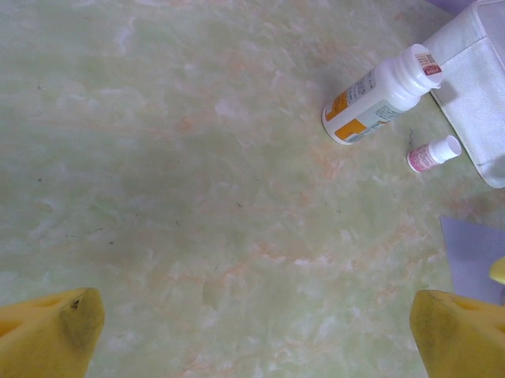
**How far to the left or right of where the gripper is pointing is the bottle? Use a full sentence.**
Centering the tool tip on the bottle calls for a sideways translation of 10.6 cm right.

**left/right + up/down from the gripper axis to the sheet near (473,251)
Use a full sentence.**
The sideways and vertical offset from the gripper's axis to the sheet near (473,251) is 27.2 cm right and 18.4 cm down.

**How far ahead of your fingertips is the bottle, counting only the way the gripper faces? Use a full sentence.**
Ignoring sideways offset, the bottle is ahead of the fingertips along the approach axis by 20.9 cm.

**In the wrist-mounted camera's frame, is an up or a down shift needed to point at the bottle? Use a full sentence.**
In image space, the end effector points at the bottle after moving up.

